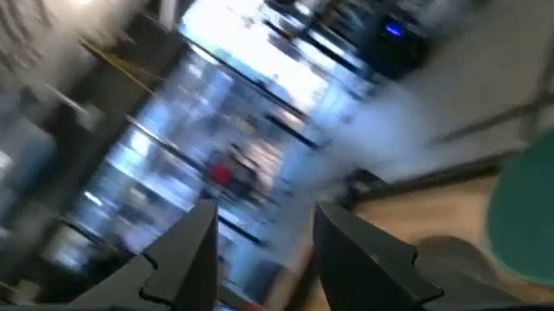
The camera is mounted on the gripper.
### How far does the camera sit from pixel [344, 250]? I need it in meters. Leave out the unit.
0.089

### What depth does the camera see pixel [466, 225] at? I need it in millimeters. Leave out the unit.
496

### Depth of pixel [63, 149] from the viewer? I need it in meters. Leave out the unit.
4.160

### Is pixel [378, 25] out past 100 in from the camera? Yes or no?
Yes

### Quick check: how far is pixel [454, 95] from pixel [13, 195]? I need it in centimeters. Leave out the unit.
413.1

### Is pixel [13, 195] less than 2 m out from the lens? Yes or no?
No

